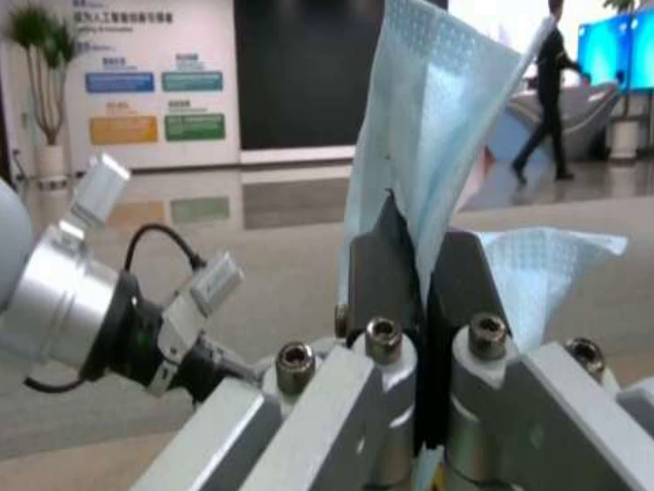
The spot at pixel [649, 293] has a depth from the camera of 1.63 m.
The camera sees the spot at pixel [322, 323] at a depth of 1.70 m.
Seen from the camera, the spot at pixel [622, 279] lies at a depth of 1.79 m.
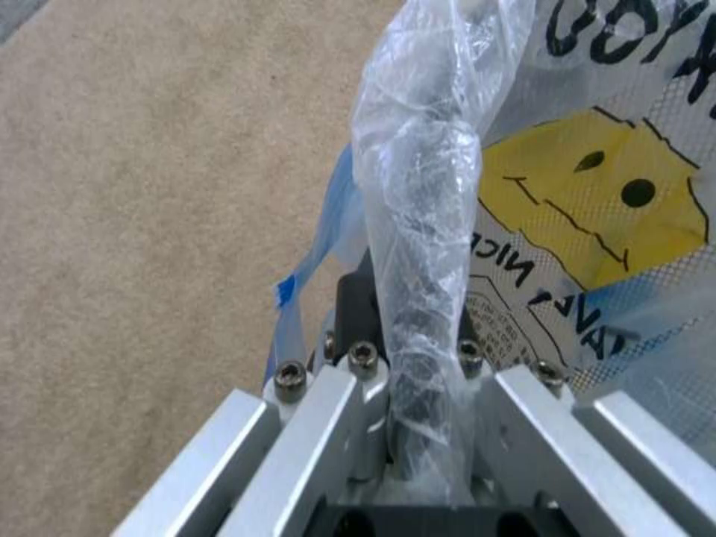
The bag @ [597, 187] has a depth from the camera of 0.19 m.
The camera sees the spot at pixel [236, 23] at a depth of 0.61 m.
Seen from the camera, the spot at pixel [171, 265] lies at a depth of 0.44 m.
